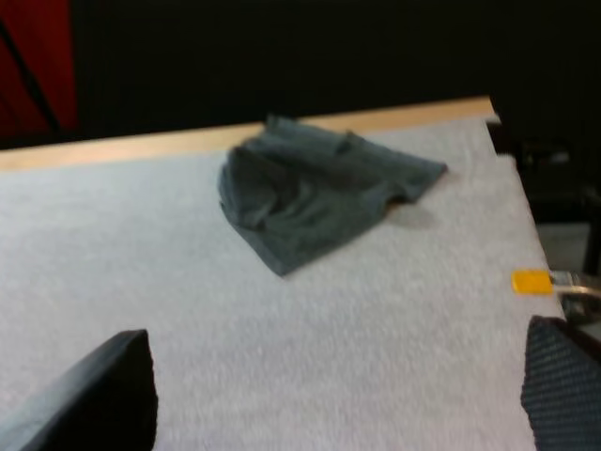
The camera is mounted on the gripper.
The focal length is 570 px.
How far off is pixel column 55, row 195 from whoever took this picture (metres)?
approx. 0.798 m
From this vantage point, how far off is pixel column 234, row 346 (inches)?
approx. 22.1 in
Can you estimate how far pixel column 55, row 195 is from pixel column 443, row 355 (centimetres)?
approx. 57.2 cm
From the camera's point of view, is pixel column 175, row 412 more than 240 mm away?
yes
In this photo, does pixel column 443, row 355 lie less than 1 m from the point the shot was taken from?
yes
